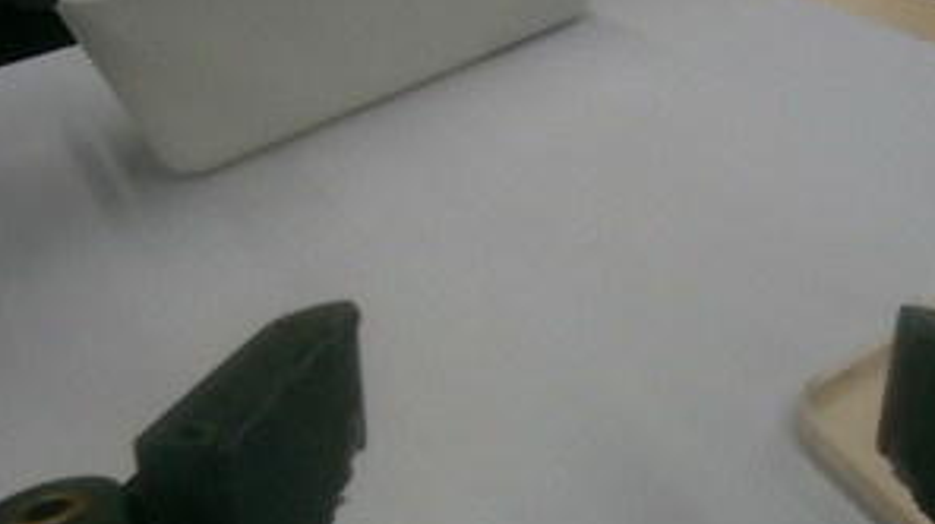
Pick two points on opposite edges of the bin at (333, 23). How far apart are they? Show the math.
Actual span ≈ 21.3 cm
Opposite edges: (80, 44), (516, 44)
Span in pixels = 516 - 80 = 436 px
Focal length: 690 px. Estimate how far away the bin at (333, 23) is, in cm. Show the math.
Distance from the camera = focal length × actual span / span in pixels = 690 × 21.3 / 436 = 33.7 cm
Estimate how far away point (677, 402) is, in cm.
22.8
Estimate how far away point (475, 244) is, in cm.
29.1
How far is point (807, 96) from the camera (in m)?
0.348
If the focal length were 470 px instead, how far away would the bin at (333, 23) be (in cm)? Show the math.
Distance from the camera = focal length × actual span / span in pixels = 470 × 21.3 / 436 = 23.0 cm
